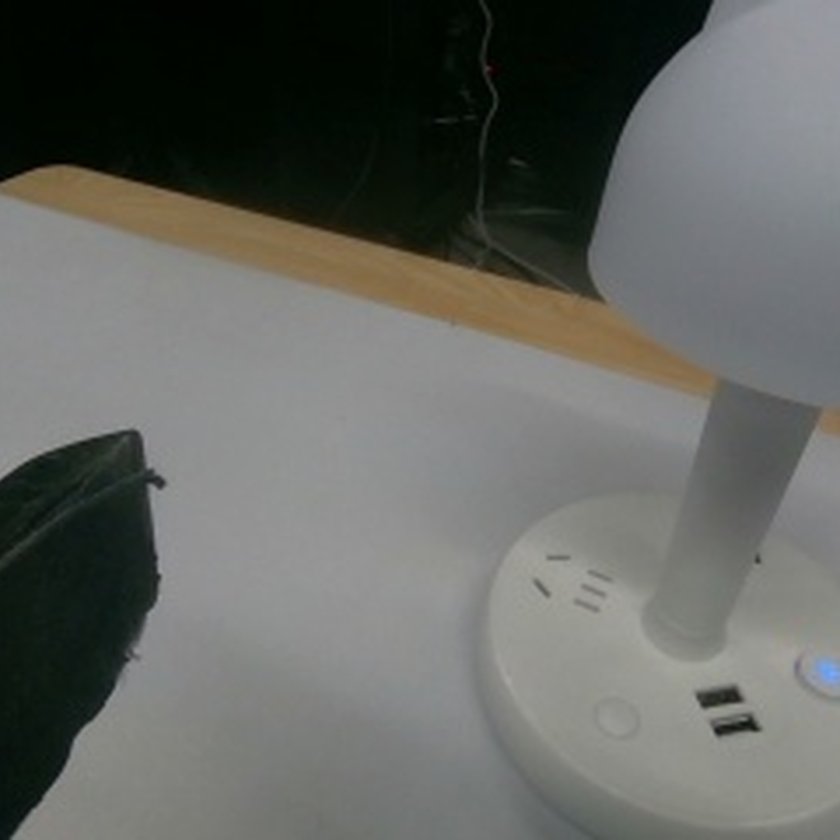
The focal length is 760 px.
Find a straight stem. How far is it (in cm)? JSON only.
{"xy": [733, 516], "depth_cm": 18.5}
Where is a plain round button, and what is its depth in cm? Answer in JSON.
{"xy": [614, 719], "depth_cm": 20.1}
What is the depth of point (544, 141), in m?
1.932
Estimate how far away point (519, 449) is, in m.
0.330
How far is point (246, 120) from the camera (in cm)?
161.5
